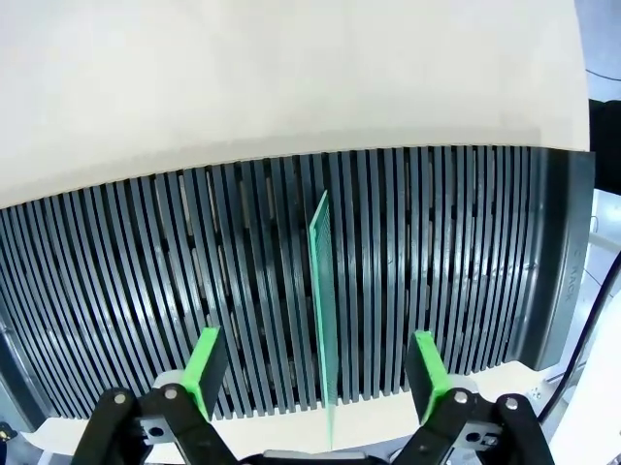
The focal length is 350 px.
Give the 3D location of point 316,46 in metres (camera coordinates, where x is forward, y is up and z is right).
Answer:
(0.184, 0.116, 0.004)

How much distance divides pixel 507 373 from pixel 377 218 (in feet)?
0.741

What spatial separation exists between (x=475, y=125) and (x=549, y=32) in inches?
4.77

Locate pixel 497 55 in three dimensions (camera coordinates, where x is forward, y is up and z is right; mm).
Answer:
(198, 133, 134)

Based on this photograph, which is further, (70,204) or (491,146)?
(491,146)

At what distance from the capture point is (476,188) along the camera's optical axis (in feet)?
0.666

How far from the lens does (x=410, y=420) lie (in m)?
0.280

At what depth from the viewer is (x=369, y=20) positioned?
0.183 metres

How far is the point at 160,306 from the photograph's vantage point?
19.6cm

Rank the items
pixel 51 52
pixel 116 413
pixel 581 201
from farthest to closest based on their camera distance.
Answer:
pixel 581 201 > pixel 51 52 > pixel 116 413

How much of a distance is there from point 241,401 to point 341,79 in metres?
0.225

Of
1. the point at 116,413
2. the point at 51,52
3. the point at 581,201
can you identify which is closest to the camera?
the point at 116,413

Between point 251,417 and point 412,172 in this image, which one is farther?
point 251,417

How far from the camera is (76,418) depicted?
0.235 metres

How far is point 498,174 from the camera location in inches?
7.94

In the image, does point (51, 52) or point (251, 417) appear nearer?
point (51, 52)

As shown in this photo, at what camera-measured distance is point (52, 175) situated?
0.598ft

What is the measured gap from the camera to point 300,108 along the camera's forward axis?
0.195 meters

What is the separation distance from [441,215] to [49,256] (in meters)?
0.248

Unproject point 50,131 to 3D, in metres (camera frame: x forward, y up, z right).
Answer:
(0.173, 0.072, -0.170)

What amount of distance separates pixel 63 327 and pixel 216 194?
146 mm

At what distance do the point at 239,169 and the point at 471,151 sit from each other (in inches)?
5.50

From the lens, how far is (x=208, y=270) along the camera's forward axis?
0.634 ft
